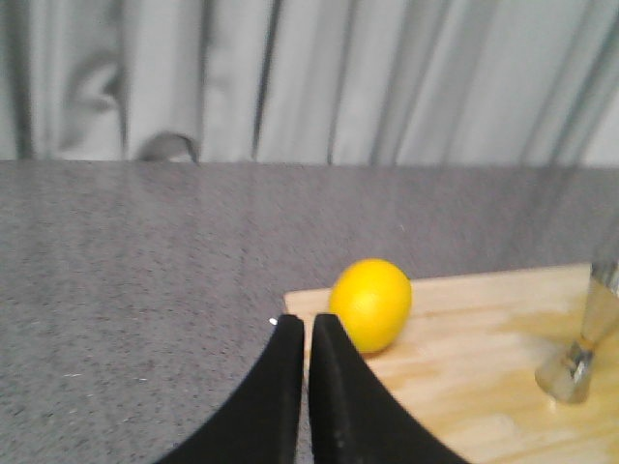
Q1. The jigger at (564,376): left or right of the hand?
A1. Right

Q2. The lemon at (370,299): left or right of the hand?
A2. Right

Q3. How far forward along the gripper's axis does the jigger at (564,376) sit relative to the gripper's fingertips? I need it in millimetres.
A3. Approx. 214 millimetres

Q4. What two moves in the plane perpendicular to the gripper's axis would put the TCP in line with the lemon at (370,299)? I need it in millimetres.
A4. Right by 51 millimetres; down by 122 millimetres

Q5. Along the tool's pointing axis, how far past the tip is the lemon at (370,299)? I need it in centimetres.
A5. Approx. 22.7 centimetres

